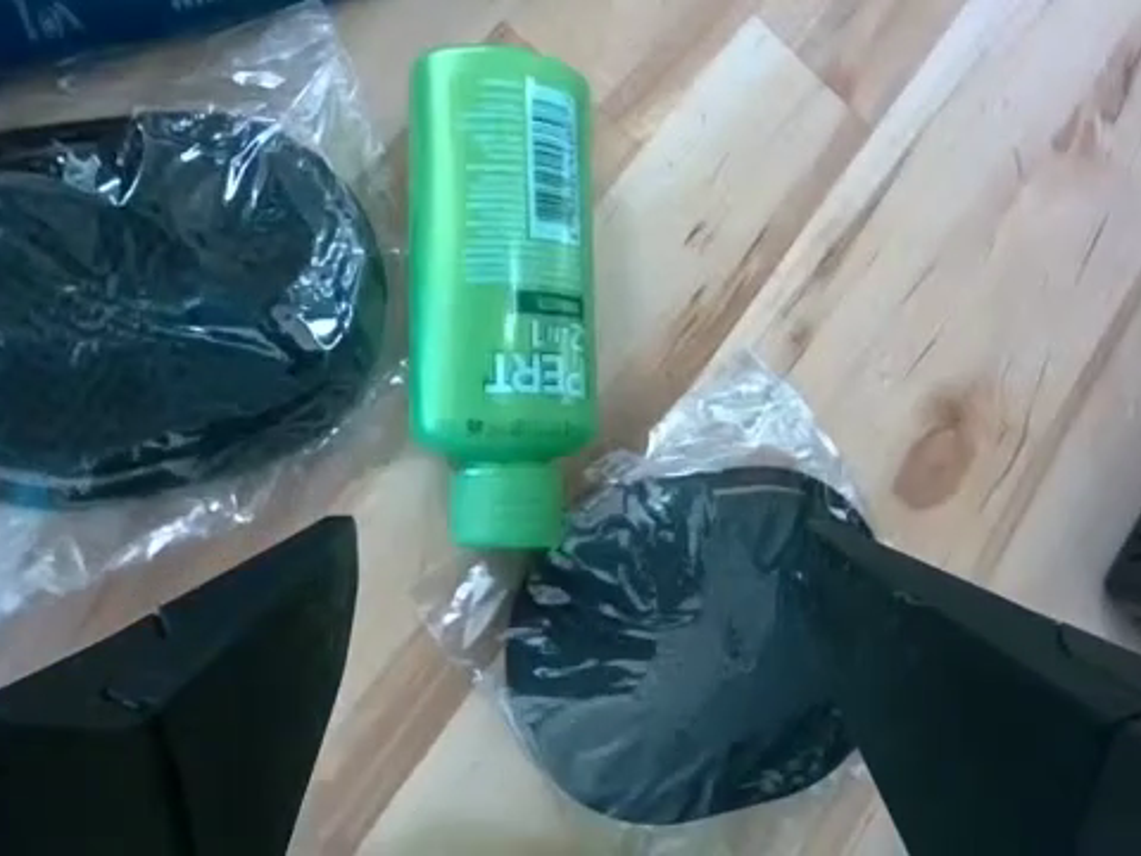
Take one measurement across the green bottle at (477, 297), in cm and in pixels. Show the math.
True size ~ 3.5 cm
Edge pixels: (410, 299), (591, 296)
Size in pixels = sqrt((591 - 410)**2 + (299 - 296)**2) = 181 px
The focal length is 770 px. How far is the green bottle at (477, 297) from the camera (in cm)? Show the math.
Depth = focal length * true size / size in pixels = 770 * 3.5 / 181 = 14.9 cm
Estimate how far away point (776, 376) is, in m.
0.18
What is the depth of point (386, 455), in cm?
16.1
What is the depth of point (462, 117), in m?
0.15
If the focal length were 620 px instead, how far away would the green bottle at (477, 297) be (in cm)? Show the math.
Depth = focal length * true size / size in pixels = 620 * 3.5 / 181 = 12.0 cm
